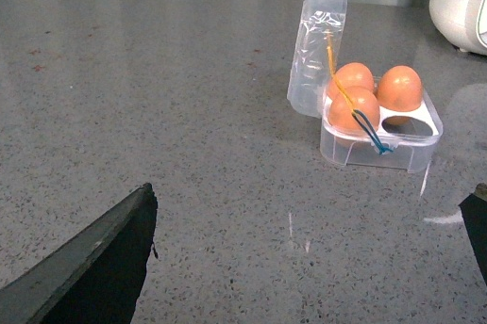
Prompt: what sideways move puts the gripper in line with the egg near <353, 74>? Report lengths in m. Round it.
Response: 0.06 m to the right.

Prompt: how far in front of the tool tip is the egg near <353, 74>, along the approach
Report lengths in m. Round it.
Response: 0.23 m.

